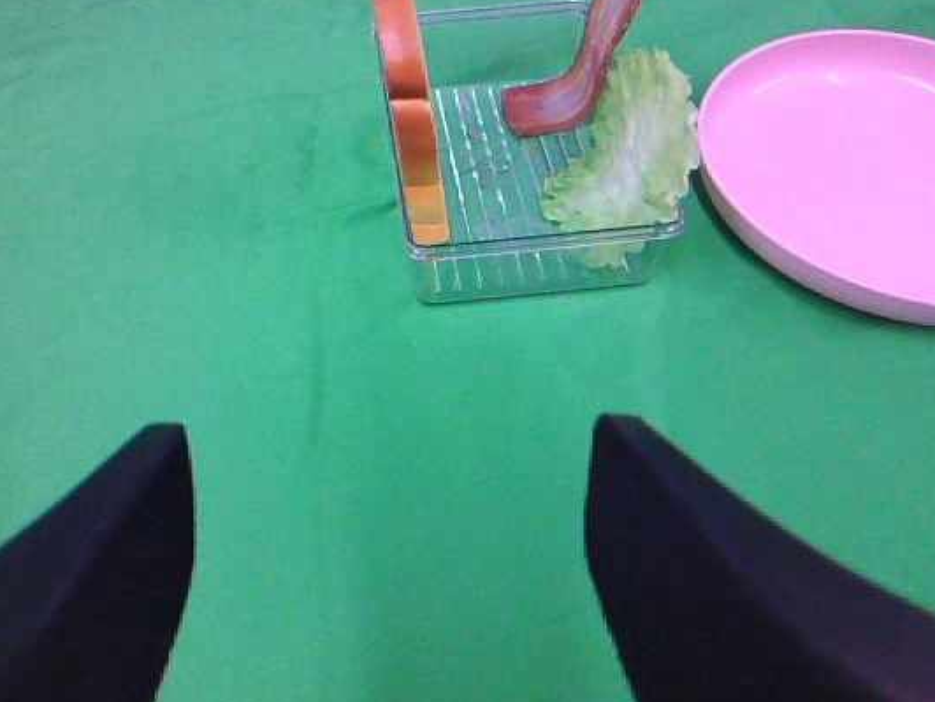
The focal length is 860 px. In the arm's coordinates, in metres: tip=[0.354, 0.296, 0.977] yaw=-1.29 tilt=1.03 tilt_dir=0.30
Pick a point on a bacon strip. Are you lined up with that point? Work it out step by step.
Bacon strip: at (582, 53)
Spot straight below the gripper: below the image
Error right in the image ≈ 0.116 m
Error up in the image ≈ 0.367 m
Image right, in the arm's axes = (cos(yaw), sin(yaw)) = (cos(-1.29), sin(-1.29)) = (0.277, -0.961)
Image up, in the arm's axes = (-sin(yaw), cos(yaw)) = (0.961, 0.277)
Move = error right · image right + error up · image up = 0.116 · (0.277, -0.961) + 0.367 · (0.961, 0.277) = (0.385, -0.010) m
Goal = tip + move = (0.354, 0.296) + (0.385, -0.010) = (0.739, 0.286) m
Distance to move = √(0.385² + (-0.010)²) = 0.385 m
Lined up (within 0.02 m)? 0.385 ≥ 0.02, so no
